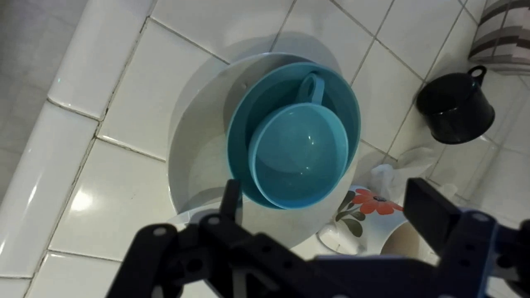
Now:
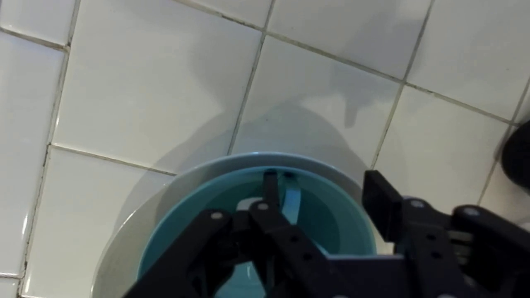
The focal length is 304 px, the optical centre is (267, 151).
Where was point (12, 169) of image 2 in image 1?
[116, 30]
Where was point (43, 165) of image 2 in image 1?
[139, 33]
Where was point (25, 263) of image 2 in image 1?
[107, 109]
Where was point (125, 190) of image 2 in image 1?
[193, 68]
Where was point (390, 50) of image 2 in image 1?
[371, 13]
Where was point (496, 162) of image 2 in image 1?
[412, 104]
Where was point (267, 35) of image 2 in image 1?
out of view
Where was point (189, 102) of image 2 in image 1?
[249, 13]
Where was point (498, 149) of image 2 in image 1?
[415, 96]
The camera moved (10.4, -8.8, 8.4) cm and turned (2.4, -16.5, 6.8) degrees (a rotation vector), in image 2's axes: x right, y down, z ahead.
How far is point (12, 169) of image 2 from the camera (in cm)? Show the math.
Match in image 1: (116, 30)
Lens distortion: small
Corrected for the turn = (116, 30) rotated by (-2.4, 16.5, -6.8) degrees = (204, 67)
Parallax in x = 204 - 12 = 192 px
Pixels from centre = 204 - 267 = -63 px
Depth = (focal length · move right - pixels from centre · move ahead) / parallax = (304 · 10.4 - (-63) · 8.4) / 192 = (3161.6 - (-529.2)) / 192 = 3690.8 / 192 = 19.2 cm
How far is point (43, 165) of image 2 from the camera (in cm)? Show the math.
Match in image 1: (139, 33)
Lens distortion: small
Corrected for the turn = (139, 33) rotated by (-2.4, 16.5, -6.8) degrees = (223, 65)
Parallax in x = 223 - 43 = 180 px
Pixels from centre = 223 - 267 = -44 px
Depth = (focal length · move right - pixels from centre · move ahead) / parallax = (304 · 10.4 - (-44) · 8.4) / 180 = (3161.6 - (-369.6)) / 180 = 3531.2 / 180 = 19.6 cm
